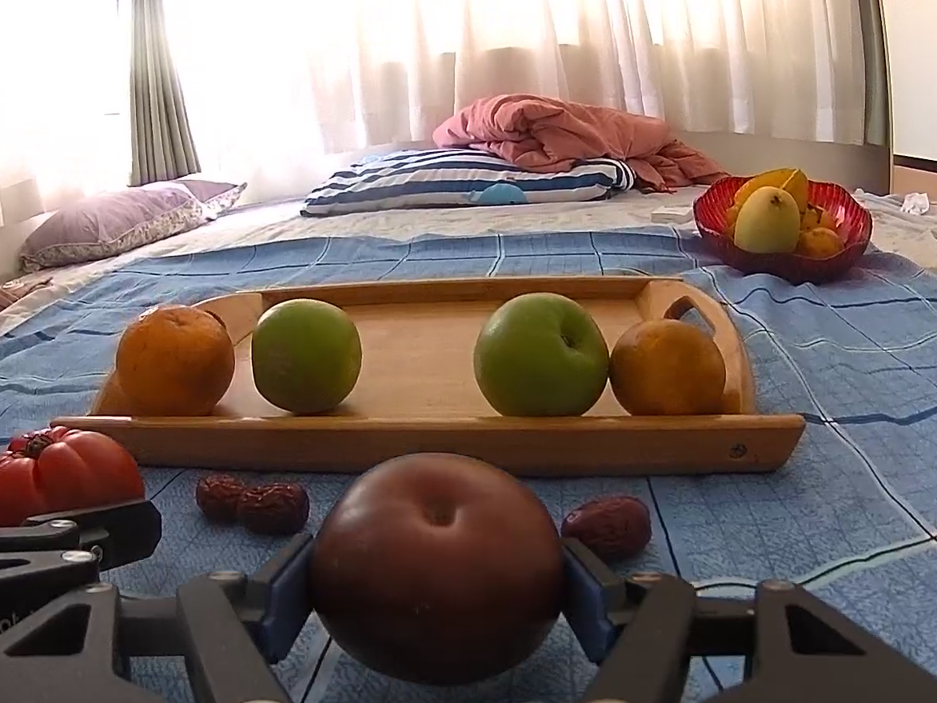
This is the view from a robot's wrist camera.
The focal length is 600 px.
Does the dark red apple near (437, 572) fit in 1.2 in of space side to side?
no
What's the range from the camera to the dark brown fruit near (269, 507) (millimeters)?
about 215 mm
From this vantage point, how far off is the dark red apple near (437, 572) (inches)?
about 4.2 in
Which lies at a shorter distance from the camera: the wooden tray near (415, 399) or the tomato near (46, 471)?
the tomato
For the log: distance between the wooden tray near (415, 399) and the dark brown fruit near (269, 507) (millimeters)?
about 118 mm
